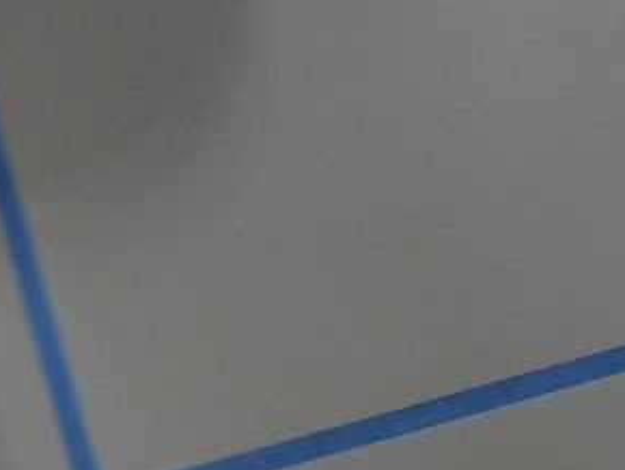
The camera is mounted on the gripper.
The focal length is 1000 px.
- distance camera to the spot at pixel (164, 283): 39 centimeters
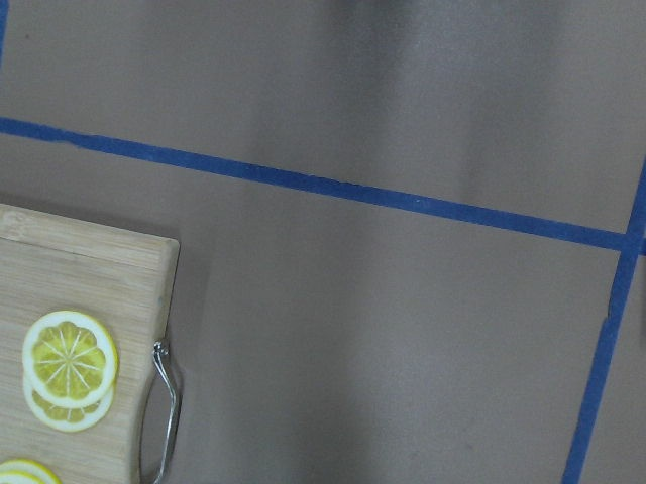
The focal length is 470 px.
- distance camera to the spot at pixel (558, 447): 28 centimeters
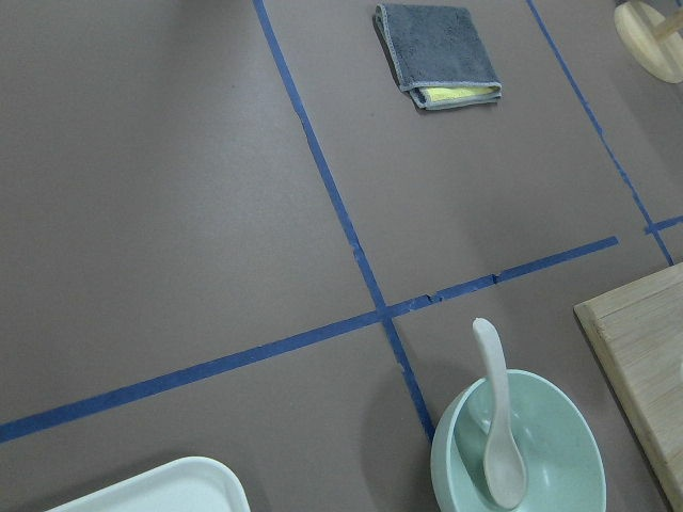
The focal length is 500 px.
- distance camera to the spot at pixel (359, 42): 51 centimeters
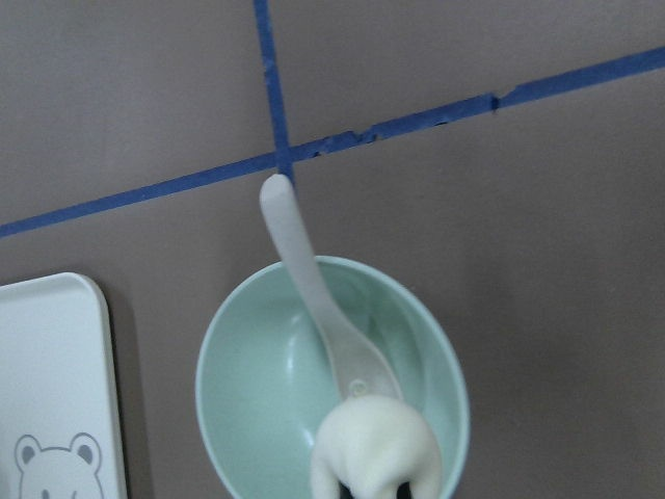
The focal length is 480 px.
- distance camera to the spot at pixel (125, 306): 34 centimeters
